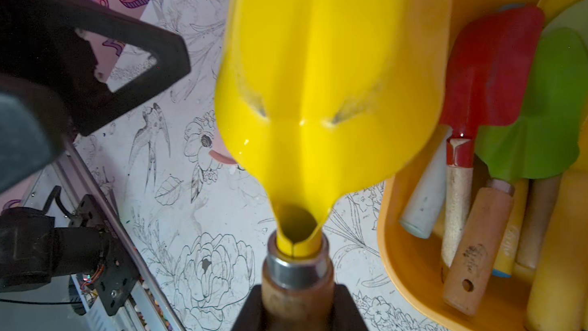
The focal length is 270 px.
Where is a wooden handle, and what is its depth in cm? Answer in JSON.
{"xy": [470, 269], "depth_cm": 17.5}
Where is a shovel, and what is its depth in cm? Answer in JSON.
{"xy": [492, 54], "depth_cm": 20.1}
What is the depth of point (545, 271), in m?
0.17
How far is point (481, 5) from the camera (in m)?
0.22
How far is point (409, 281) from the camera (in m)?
0.19
